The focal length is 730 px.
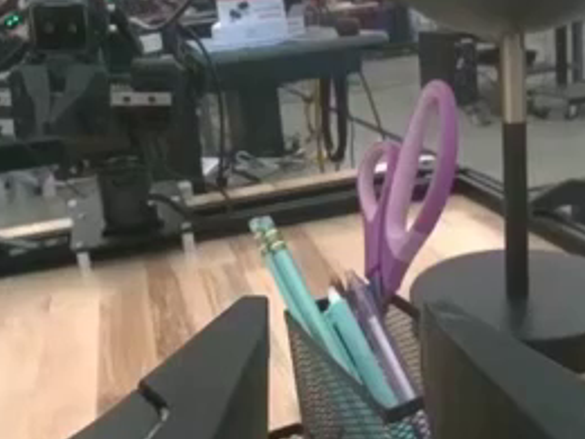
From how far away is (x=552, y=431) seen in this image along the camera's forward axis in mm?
67

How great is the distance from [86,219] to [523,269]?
46.6 cm

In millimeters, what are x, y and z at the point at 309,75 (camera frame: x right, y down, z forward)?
(28, -247, 1242)

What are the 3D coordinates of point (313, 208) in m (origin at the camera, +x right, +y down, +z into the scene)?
(0.023, -0.013, 0.793)

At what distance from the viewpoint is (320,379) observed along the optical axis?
321 millimetres

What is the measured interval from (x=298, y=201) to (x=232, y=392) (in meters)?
0.737

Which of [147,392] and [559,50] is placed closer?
[147,392]

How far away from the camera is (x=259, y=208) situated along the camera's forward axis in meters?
0.812

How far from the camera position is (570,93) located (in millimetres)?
4882

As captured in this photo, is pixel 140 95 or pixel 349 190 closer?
pixel 140 95

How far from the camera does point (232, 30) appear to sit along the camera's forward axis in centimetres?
130.5

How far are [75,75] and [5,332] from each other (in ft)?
0.732

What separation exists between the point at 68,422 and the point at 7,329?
6.76 inches

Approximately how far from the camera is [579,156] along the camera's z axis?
3964mm

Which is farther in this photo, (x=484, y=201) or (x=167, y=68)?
(x=484, y=201)

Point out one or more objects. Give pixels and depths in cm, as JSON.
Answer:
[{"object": "teal pens", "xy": [320, 320], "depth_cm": 33.2}]

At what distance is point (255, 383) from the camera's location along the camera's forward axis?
0.083 m

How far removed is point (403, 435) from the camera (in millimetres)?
290
